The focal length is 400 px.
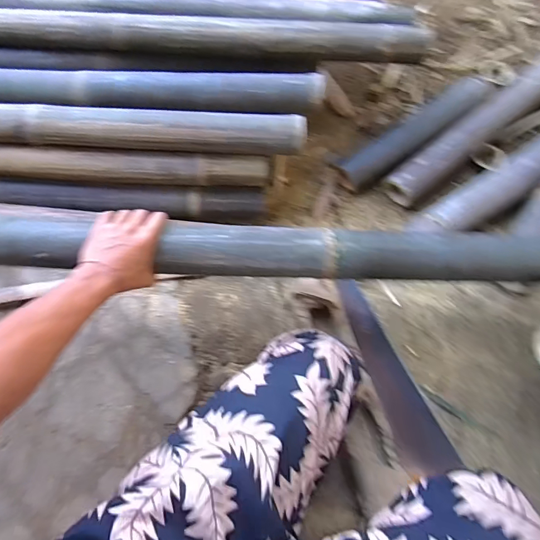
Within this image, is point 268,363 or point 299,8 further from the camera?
point 299,8

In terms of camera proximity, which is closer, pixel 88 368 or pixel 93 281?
pixel 93 281

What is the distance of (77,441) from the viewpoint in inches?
28.24

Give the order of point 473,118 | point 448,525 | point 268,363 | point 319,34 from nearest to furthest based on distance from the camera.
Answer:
point 448,525, point 268,363, point 319,34, point 473,118

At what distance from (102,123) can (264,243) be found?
0.43m

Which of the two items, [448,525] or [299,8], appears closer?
[448,525]

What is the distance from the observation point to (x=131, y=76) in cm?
71.5

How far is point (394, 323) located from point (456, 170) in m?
0.39

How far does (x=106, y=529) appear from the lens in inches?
16.97

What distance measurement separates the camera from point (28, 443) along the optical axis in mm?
715

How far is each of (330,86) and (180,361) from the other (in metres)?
0.72

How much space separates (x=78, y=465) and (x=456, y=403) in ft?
2.17

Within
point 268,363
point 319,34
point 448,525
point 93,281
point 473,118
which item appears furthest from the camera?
point 473,118

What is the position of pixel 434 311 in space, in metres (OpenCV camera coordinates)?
(0.303, 0.070, 0.817)

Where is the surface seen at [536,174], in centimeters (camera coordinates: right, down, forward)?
(54.2, -20.6, 87.8)

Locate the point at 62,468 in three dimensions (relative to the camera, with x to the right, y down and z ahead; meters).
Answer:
(-0.360, 0.335, 0.704)

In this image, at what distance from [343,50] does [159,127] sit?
0.38 metres

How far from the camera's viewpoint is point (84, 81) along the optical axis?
716mm

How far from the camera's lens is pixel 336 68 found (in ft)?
3.14

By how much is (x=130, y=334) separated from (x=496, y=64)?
1.01 metres

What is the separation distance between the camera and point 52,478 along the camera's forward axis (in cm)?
69.8

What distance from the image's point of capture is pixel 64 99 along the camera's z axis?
0.74 metres

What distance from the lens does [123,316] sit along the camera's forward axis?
77.0 centimetres
